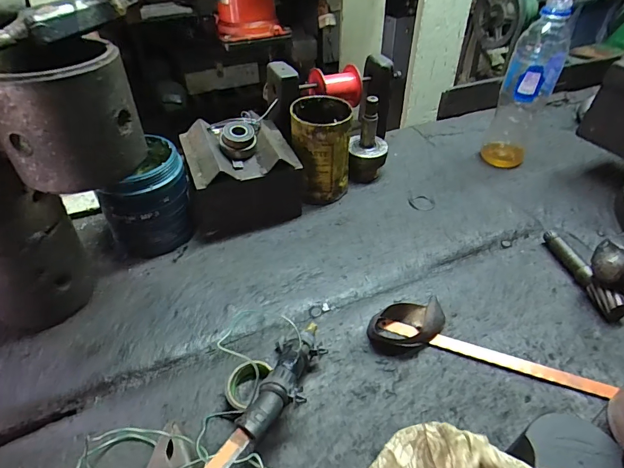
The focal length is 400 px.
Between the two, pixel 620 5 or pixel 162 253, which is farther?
pixel 620 5

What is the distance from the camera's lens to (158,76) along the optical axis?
7.742 ft

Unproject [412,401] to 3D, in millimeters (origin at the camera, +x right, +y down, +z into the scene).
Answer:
(82, 136, 321)

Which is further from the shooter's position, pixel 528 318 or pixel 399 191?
pixel 399 191

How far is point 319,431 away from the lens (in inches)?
11.97

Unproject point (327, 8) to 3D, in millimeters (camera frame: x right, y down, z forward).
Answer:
(37, -555, 974)

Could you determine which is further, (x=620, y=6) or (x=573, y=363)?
(x=620, y=6)

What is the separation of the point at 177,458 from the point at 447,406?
0.21 meters

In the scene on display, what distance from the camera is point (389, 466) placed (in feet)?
0.81

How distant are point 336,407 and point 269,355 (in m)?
0.07

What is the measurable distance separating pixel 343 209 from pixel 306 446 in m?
0.29

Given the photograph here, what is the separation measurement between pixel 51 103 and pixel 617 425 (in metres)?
0.40

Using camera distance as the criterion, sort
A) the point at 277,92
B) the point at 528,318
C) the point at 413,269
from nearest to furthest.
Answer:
the point at 528,318
the point at 413,269
the point at 277,92

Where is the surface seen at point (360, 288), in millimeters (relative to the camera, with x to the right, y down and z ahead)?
(50, 57, 410)

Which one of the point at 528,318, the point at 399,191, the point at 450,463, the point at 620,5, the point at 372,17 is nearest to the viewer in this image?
the point at 450,463

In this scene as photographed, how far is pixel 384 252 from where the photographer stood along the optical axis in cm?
44.6

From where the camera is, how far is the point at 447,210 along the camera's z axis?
0.50 metres

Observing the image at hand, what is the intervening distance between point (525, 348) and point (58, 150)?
1.312 feet

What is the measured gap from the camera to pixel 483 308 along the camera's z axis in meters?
0.39

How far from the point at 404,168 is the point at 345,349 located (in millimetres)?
320

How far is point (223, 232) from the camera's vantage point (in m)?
0.46

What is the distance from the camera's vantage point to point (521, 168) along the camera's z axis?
23.09 inches

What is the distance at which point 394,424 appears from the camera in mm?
309
